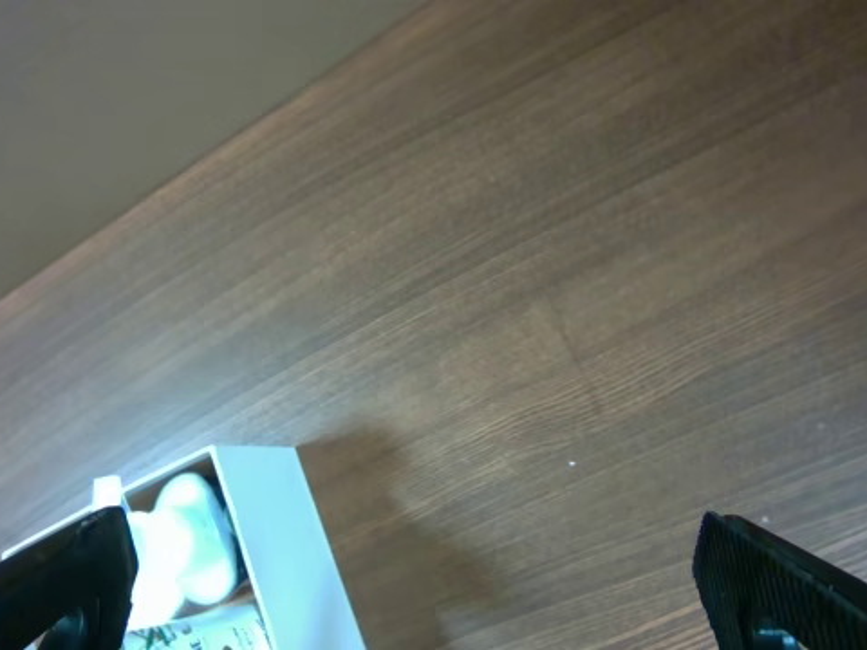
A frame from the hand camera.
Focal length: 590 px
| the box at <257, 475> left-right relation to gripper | left |
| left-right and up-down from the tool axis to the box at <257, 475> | left by 4.6 inches, down by 7.3 inches |
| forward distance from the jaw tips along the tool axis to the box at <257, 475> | 9.5 inches |
